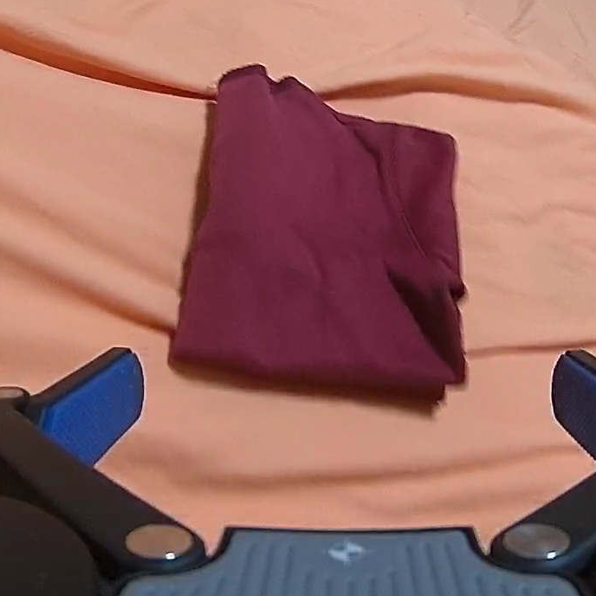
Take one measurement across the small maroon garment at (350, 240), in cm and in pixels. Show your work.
True size: about 19.7 cm
Edge pixels: (196, 213), (461, 260)
Size in the image = sqrt((461 - 196)^2 + (260 - 213)^2) = 269 px
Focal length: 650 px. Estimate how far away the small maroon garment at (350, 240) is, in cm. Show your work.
Depth = focal length * true size / size in the image = 650 * 19.7 / 269 = 47.6 cm
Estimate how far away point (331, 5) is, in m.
0.68
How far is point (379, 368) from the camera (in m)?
0.43
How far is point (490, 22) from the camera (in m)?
1.05
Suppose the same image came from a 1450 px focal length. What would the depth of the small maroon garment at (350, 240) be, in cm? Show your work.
Depth = focal length * true size / size in the image = 1450 * 19.7 / 269 = 106.2 cm
